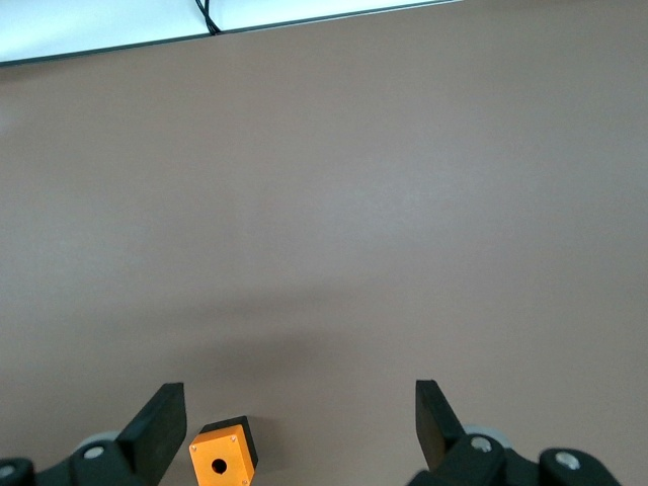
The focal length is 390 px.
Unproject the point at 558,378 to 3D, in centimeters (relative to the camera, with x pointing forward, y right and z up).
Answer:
(59.9, 35.8, -20.6)

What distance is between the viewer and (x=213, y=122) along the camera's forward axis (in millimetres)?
611

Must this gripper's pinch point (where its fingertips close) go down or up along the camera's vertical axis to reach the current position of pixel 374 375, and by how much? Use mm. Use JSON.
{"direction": "down", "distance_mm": 144}

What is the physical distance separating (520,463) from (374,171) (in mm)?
529

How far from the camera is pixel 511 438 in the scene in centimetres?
60.4

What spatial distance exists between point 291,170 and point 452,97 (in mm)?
271

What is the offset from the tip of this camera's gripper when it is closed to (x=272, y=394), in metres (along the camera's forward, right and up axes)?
(0.452, -0.073, -0.176)

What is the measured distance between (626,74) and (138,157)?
29.94 inches

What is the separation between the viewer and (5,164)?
62.2cm

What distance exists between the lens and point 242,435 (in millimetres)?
579

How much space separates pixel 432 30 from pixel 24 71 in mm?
647

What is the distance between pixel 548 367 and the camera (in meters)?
0.600

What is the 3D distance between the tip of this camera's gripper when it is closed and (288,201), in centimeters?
46.5

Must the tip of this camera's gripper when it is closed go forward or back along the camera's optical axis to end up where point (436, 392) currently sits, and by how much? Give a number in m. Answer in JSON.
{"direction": "back", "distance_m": 0.028}

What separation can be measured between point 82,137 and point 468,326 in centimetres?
67.7

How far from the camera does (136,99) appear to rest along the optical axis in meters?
0.615

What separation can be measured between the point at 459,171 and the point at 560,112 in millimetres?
177

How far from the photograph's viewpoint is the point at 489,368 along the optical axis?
0.603 meters

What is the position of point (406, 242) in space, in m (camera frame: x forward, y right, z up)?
(0.604, 0.123, 0.003)

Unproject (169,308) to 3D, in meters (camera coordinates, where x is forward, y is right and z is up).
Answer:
(0.618, -0.248, -0.101)

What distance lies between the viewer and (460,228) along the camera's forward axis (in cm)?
60.1

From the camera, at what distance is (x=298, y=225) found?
0.609m
